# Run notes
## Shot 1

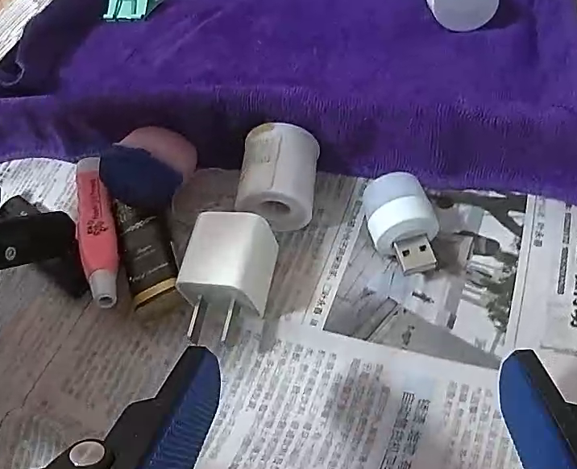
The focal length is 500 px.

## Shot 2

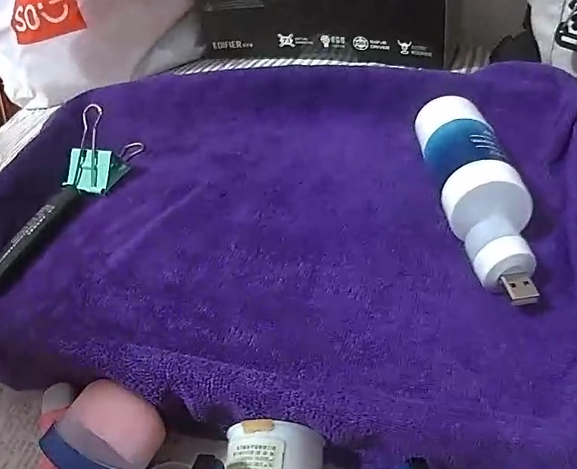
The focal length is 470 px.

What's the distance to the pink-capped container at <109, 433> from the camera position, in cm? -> 12.4 centimeters.
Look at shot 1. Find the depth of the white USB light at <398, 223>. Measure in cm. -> 16.1 centimeters.
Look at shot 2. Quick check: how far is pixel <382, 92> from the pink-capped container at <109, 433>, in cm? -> 22.0 centimeters.
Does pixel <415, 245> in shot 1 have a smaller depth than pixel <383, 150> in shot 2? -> Yep.
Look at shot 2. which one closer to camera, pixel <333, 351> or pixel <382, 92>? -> Pixel <333, 351>.
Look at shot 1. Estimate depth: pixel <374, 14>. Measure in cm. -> 25.2 centimeters.
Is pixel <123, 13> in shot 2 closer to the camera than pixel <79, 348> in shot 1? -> Nope.
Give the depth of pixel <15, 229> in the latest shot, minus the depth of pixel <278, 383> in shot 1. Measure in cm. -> 9.4 centimeters.
